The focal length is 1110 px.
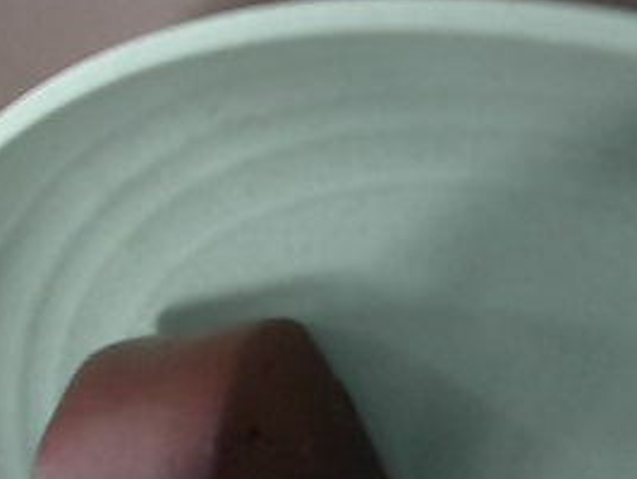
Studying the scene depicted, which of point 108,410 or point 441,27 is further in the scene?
point 108,410

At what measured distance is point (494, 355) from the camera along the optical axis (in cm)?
14.6

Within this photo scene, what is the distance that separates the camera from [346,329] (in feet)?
0.501

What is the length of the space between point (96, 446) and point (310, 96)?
0.051 metres

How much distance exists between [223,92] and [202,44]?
0.76 inches

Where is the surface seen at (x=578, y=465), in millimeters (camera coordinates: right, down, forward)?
(33, 29, 149)

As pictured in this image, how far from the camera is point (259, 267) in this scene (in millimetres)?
153

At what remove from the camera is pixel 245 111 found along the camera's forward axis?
135 millimetres

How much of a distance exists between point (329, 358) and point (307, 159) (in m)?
0.031

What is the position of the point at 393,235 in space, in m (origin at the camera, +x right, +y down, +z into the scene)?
(0.009, 0.000, 0.143)

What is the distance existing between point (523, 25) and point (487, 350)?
0.190 ft

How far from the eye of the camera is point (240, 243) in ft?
0.500

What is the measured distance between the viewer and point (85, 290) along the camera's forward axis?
16.6 cm

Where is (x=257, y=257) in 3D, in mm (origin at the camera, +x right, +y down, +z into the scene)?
(-8, 2, 153)

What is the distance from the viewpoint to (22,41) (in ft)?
0.503

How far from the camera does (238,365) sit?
13.8cm

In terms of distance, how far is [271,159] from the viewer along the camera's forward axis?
5.56 inches

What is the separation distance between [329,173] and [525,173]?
0.024 m
